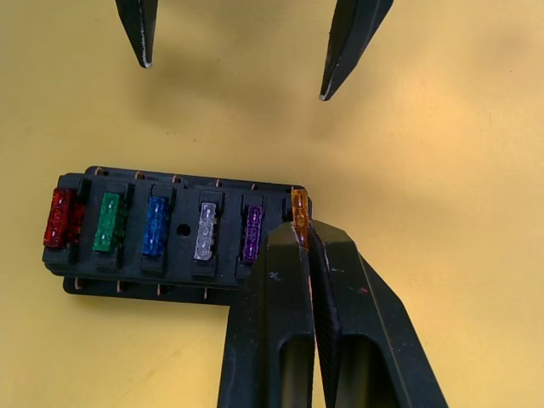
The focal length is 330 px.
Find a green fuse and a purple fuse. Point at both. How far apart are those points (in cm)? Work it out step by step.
Green fuse: pixel (110, 231), depth ≈ 10.2 cm
Purple fuse: pixel (253, 237), depth ≈ 11.0 cm
Gap in the image plane ≈ 4.4 cm
Depth gap = 11.0 - 10.2 = 0.8 cm
Straight-line distance = √(gap in the image plane² + depth gap²) = √(4.4² + 0.8²) = 4.5 cm
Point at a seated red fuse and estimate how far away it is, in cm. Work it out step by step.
Pixel: (63, 229)
Edge pixels: (59, 248), (71, 189)
Size in the image = √((71 - 59)² + (248 - 189)²) = 60 px
Real size ≈ 1.8 cm
Distance = focal length × real size / size in the image = 330 × 1.8 / 60 = 9.9 cm
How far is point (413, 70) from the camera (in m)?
0.16
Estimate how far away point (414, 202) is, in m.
0.14
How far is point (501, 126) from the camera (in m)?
0.16
